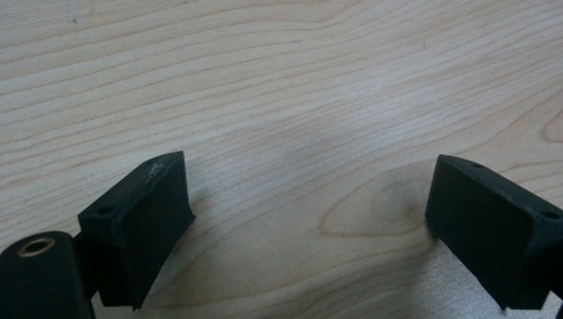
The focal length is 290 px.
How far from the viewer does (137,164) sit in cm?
10.6

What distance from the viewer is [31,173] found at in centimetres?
10.5

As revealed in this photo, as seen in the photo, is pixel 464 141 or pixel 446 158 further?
pixel 464 141

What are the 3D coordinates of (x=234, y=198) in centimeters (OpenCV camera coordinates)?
(-1.6, 1.4, 10.1)

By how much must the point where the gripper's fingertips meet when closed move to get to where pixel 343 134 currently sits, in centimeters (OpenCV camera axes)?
(1.4, -1.6, 0.1)

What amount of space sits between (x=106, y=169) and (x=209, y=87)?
0.168 ft

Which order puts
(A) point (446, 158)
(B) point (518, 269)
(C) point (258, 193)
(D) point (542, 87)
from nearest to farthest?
(B) point (518, 269), (A) point (446, 158), (C) point (258, 193), (D) point (542, 87)

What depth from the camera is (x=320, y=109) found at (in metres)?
0.118

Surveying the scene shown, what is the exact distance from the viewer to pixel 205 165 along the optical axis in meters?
0.107

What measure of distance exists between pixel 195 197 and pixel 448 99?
110 millimetres

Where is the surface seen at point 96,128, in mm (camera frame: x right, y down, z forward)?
(-73, -12, 113)

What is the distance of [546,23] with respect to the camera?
0.143 m

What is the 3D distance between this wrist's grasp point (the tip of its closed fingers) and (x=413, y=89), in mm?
60

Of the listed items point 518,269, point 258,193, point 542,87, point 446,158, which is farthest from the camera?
point 542,87

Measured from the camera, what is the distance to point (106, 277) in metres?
0.062

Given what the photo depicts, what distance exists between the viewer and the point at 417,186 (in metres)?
0.104

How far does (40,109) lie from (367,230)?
0.449 feet

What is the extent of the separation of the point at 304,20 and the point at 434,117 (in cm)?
7.7

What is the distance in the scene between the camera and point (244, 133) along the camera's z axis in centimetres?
11.3

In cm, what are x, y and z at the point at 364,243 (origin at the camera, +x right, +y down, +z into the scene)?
(2.8, 2.8, 9.4)

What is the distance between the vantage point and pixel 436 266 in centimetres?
9.1

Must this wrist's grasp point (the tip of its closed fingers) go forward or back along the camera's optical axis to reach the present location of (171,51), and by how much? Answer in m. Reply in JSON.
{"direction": "forward", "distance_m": 0.020}

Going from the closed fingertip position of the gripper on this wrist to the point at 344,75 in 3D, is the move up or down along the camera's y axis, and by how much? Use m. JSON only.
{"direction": "up", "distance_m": 0.044}

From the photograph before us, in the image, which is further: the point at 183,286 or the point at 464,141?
the point at 464,141

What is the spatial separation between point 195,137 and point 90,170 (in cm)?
4.0

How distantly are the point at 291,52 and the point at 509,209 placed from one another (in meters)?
0.103

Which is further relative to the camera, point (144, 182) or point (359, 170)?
point (359, 170)
